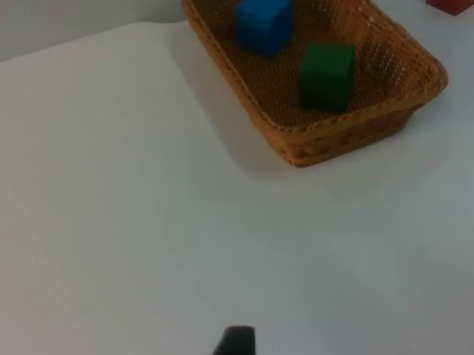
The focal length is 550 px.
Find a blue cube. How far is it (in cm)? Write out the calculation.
Pixel: (263, 14)
Opposite edges: (237, 22), (293, 22)
Size in pixels = 293 - 237 = 56 px
Real size ≈ 6.7 cm
Distance from the camera = focal length × real size / size in pixels = 550 × 6.7 / 56 = 65.8 cm
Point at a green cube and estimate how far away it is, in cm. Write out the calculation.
Pixel: (327, 66)
Opposite edges: (323, 110), (328, 45)
Size in pixels = √((328 - 323)² + (110 - 45)²) = 65 px
Real size ≈ 6.6 cm
Distance from the camera = focal length × real size / size in pixels = 550 × 6.6 / 65 = 55.8 cm
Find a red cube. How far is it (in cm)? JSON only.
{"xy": [452, 1], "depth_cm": 70.1}
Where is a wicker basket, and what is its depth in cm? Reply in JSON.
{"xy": [398, 77], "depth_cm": 58.3}
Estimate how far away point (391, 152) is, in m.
0.559
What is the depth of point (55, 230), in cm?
50.5
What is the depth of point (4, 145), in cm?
57.9
